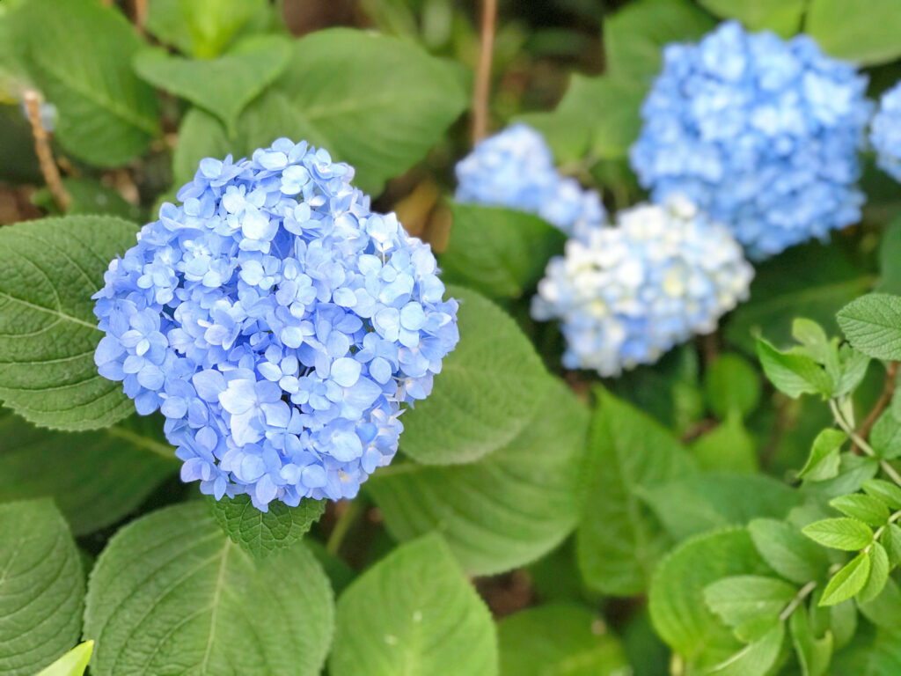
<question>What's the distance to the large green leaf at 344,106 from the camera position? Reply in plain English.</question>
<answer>It's roughly 628 mm from the lens.</answer>
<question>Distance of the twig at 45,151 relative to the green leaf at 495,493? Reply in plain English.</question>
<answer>267 mm or so.</answer>
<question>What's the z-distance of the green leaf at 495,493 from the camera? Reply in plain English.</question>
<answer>Roughly 596 mm from the viewpoint.</answer>
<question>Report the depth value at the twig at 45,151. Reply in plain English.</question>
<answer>Looks like 596 mm.</answer>
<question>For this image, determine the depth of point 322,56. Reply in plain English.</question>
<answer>Around 623 mm.</answer>
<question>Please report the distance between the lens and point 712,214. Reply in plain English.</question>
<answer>It's roughly 651 mm from the lens.</answer>
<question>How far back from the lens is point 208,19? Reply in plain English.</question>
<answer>About 596 mm.</answer>
